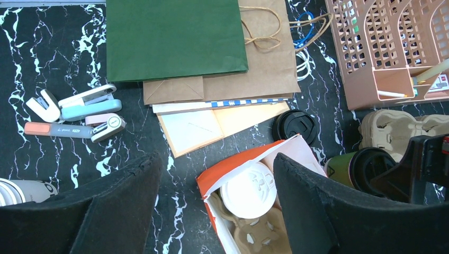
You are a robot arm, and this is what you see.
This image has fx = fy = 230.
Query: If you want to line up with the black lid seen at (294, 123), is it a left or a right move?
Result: right
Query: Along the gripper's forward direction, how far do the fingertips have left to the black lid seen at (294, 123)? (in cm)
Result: 22.5
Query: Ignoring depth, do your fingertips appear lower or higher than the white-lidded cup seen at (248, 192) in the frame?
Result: higher
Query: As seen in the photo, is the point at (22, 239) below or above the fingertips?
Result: below
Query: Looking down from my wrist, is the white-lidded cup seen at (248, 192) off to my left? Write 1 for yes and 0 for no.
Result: 0
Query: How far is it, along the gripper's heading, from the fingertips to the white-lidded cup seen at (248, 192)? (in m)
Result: 0.064
